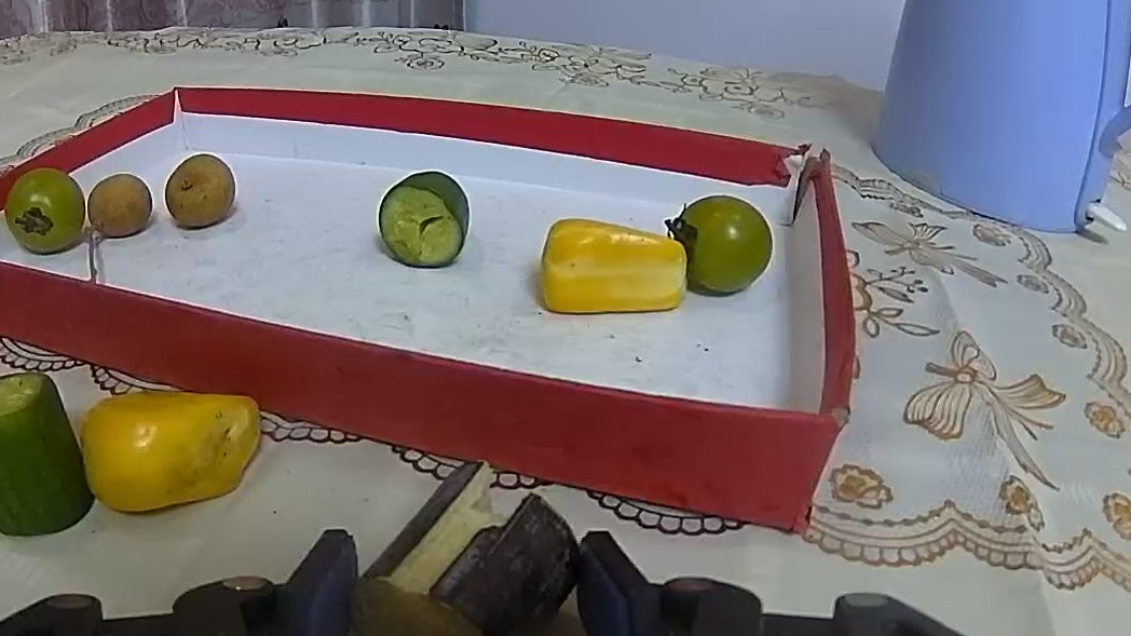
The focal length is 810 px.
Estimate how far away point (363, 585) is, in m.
0.125
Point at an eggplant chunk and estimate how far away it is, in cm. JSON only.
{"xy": [450, 605], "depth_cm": 11.7}
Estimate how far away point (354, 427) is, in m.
0.208
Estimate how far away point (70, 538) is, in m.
0.178
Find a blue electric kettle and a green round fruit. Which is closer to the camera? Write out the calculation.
Blue electric kettle: at (1008, 113), depth ≈ 34.8 cm
Green round fruit: at (726, 234), depth ≈ 25.8 cm
Compare the depths: 25.8 < 34.8
Closer: green round fruit
